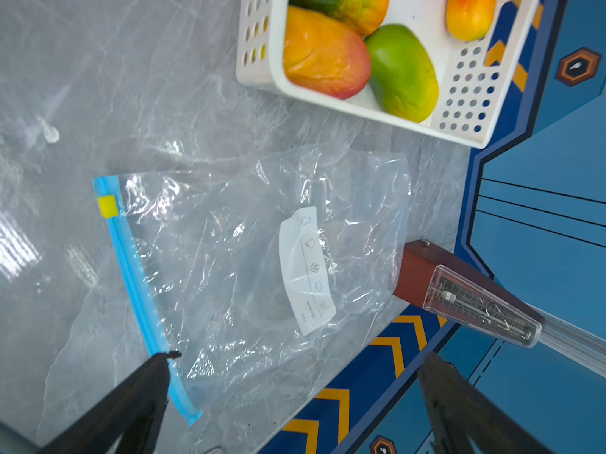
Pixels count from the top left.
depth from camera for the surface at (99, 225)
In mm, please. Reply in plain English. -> From the lens, the surface at (99, 225) is about 185 mm away.
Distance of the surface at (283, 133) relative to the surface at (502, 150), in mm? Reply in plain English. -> The distance separating the surface at (502, 150) and the surface at (283, 133) is roughly 477 mm.
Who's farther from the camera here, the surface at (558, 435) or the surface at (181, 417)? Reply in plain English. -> Ranking the surface at (558, 435) and the surface at (181, 417) by depth, the farther comes out as the surface at (558, 435).
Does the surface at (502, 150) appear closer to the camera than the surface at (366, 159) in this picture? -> no
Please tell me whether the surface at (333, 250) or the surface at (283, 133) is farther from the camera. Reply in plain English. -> Ranking the surface at (333, 250) and the surface at (283, 133) by depth, the farther comes out as the surface at (333, 250).
